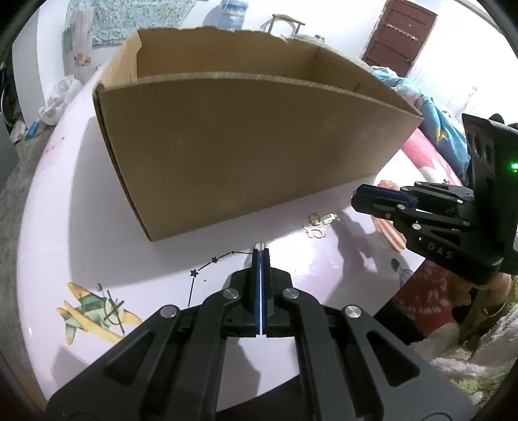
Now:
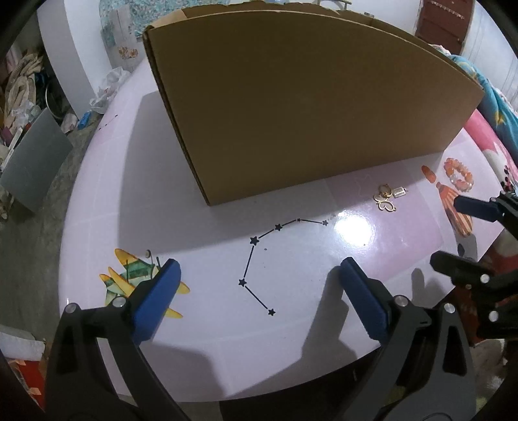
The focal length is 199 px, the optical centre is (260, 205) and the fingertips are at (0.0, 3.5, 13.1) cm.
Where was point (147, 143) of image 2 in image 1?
[91, 172]
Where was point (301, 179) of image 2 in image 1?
[235, 213]
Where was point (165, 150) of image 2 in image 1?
[108, 182]
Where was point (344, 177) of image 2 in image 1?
[275, 208]
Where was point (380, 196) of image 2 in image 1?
[309, 225]
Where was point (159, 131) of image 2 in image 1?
[104, 160]
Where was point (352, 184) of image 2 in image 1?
[283, 215]
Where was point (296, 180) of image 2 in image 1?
[229, 215]
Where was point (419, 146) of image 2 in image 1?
[351, 173]
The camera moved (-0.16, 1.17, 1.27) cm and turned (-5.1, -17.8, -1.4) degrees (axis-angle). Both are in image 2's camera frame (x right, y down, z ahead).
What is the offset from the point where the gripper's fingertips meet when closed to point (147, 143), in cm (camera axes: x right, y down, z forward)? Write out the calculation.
Match in image 1: (91, 172)
Lens distortion: too large to triangulate
Depth by eye ≈ 16.7 cm
Right of the camera ≈ -11.2 cm
Down from the camera ≈ -6.2 cm
Offset = (right, down, depth) - fingertips = (-11.2, -6.2, 16.7) - (0.0, 3.5, 13.1) = (-11.2, -9.7, 3.6) cm
Between the fingers? no
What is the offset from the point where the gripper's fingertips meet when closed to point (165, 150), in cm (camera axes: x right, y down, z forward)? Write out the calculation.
Match in image 1: (108, 182)
Lens distortion: too large to triangulate
Depth by eye ≈ 16.1 cm
Right of the camera ≈ -8.6 cm
Down from the camera ≈ -5.0 cm
Offset = (right, down, depth) - fingertips = (-8.6, -5.0, 16.1) - (0.0, 3.5, 13.1) = (-8.6, -8.5, 3.0) cm
Between the fingers? no
